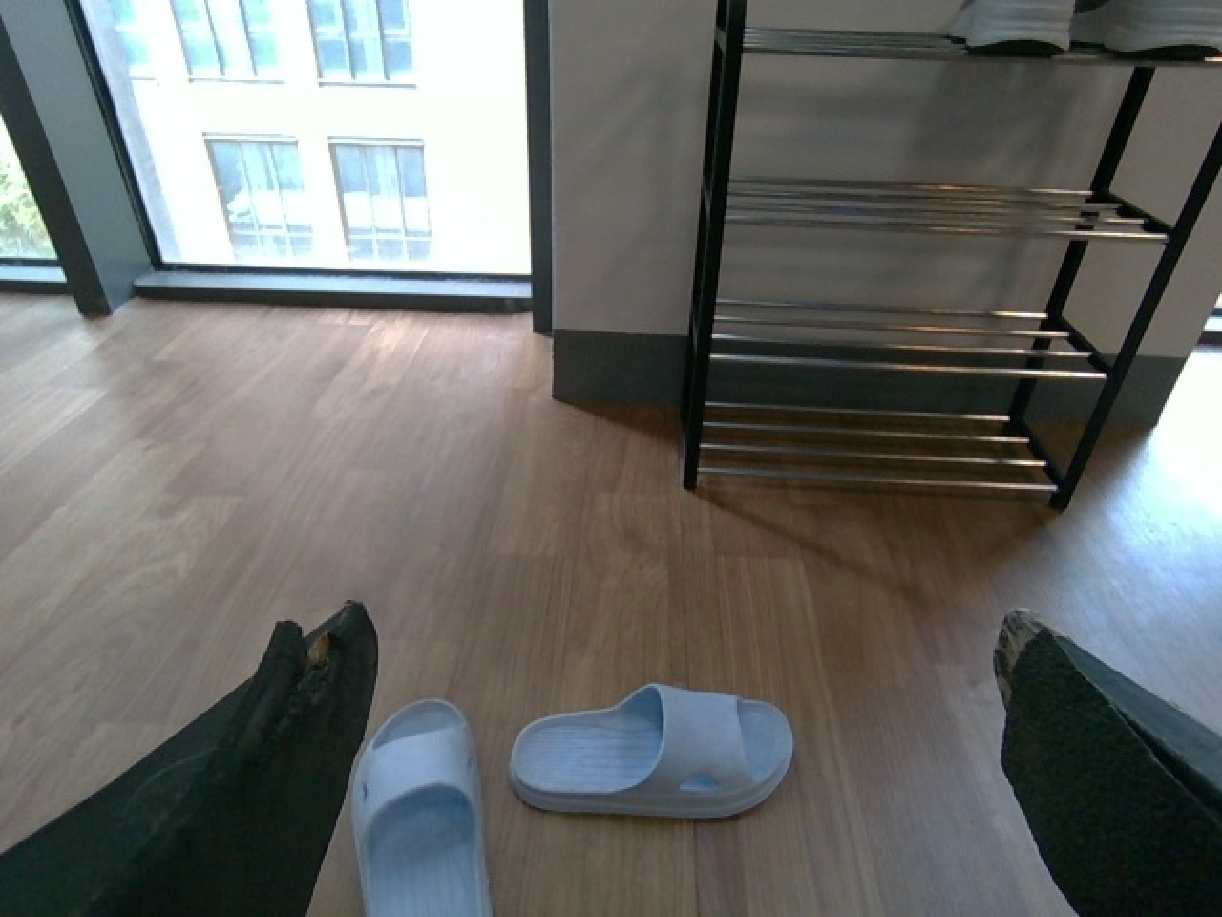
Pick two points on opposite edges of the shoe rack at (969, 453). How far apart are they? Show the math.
Physical size ≈ 49.6 cm
Edge pixels: (697, 242), (1165, 286)
Apparent size = √((1165 - 697)² + (286 - 242)²) = 470 px
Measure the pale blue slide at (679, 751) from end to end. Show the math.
Physical size ≈ 23.2 cm
Edge pixels: (517, 744), (791, 756)
Apparent size = √((791 - 517)² + (756 - 744)²) = 274 px
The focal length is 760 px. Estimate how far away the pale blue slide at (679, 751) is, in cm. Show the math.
Distance from the camera = focal length · physical size / apparent size = 760 · 23.2 / 274 = 64.4 cm
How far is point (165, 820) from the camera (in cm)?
6.2
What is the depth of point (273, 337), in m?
1.41
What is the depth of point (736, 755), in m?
0.62
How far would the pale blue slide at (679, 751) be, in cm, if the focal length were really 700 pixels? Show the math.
Distance from the camera = focal length · physical size / apparent size = 700 · 23.2 / 274 = 59.3 cm
